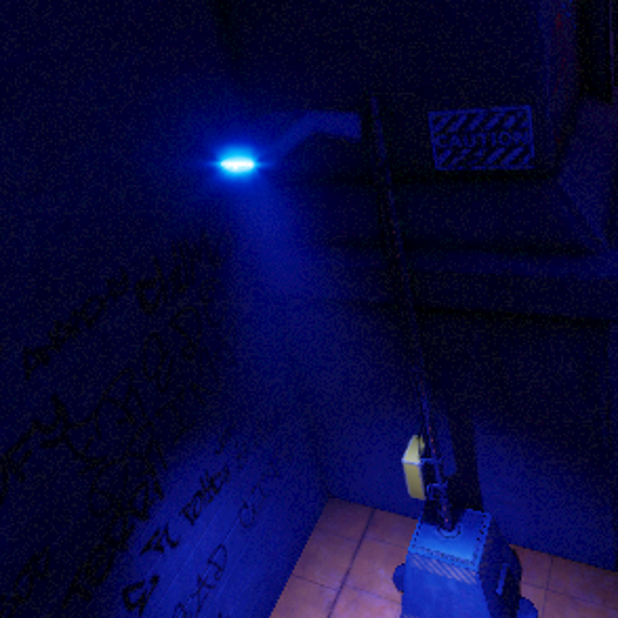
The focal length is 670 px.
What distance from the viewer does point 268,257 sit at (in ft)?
23.9

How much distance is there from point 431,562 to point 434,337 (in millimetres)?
2277

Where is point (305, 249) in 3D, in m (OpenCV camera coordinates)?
(-0.06, -0.67, 7.18)

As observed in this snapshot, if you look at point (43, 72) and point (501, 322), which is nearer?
point (43, 72)

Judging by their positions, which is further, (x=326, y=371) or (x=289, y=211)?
(x=326, y=371)

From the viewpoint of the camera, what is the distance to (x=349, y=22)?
6069 mm

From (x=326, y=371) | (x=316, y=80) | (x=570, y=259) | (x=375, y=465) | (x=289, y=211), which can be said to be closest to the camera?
(x=570, y=259)

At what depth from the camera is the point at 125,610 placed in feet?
19.8

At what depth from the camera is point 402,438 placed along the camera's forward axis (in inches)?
331

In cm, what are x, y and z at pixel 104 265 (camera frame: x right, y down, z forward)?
(-170, -37, 536)

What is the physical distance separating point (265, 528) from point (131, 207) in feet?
14.3

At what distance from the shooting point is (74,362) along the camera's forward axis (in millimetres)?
5188

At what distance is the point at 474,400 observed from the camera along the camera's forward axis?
7608 mm

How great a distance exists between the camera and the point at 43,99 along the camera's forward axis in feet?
15.1

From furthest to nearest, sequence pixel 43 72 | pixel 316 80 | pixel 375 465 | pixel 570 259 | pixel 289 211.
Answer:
pixel 375 465
pixel 289 211
pixel 316 80
pixel 570 259
pixel 43 72

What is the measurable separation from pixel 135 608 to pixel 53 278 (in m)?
3.11

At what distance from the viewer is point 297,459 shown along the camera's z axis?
345 inches

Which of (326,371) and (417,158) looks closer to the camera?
(417,158)

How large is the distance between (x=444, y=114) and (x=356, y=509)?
5.45 metres

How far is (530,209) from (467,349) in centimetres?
165

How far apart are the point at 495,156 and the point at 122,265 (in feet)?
11.6

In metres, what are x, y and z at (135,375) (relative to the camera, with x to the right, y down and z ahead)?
(-1.54, 0.55, 5.86)

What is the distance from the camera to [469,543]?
7.52m
